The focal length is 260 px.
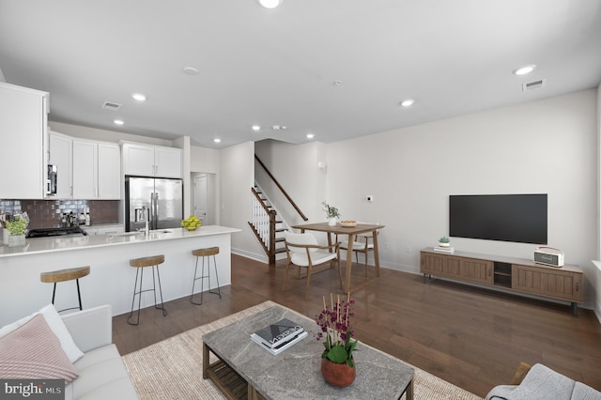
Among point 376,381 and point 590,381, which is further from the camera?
point 590,381

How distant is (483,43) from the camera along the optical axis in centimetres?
221

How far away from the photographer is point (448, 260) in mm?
4020

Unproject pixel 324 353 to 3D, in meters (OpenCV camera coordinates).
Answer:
(0.13, 0.84, 1.41)

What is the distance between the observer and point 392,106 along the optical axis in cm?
371

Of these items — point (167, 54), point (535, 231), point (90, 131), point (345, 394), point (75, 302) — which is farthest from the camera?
point (90, 131)

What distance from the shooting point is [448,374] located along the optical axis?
6.72ft

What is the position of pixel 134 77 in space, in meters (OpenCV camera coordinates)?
(-1.80, -1.33, 2.79)

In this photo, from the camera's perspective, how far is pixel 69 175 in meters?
4.36

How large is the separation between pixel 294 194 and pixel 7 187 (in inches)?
187

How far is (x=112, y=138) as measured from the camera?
16.7ft

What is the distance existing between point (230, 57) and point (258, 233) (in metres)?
3.96

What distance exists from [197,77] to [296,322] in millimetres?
2657

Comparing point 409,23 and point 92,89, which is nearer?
point 409,23

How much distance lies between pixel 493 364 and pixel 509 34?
108 inches

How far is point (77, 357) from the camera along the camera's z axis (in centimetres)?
155

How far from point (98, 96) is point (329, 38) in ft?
10.1

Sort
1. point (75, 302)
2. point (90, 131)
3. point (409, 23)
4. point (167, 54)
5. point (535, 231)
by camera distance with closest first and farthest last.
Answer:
1. point (409, 23)
2. point (167, 54)
3. point (75, 302)
4. point (535, 231)
5. point (90, 131)

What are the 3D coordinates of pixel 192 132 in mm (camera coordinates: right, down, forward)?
(-2160, -1349, 5168)

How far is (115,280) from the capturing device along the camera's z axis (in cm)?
317

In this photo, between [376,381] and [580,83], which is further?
[580,83]

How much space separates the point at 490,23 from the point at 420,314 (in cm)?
296

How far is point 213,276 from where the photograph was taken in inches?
159
